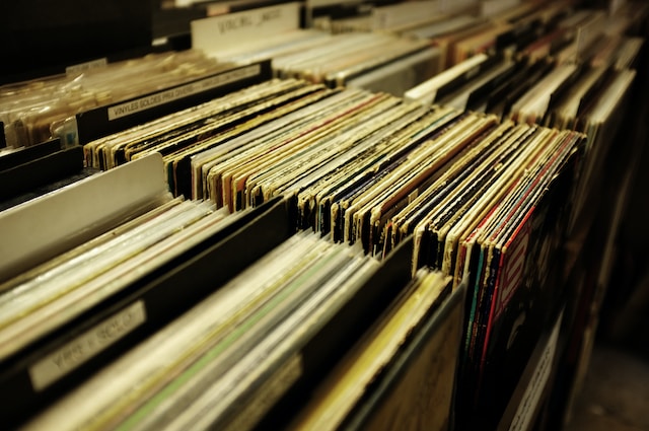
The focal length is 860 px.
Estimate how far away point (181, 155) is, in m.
0.87
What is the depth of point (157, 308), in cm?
66.3
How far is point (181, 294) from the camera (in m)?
0.68
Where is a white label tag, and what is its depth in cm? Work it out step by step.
Location: (183, 92)
Edge pixels: (110, 115), (260, 68)
Size in the image = sqrt((260 - 110)^2 + (115 - 68)^2) = 157 px
Real size: about 18.0 cm
Distance = focal length * real size / size in the image = 860 * 18.0 / 157 = 98.6 cm
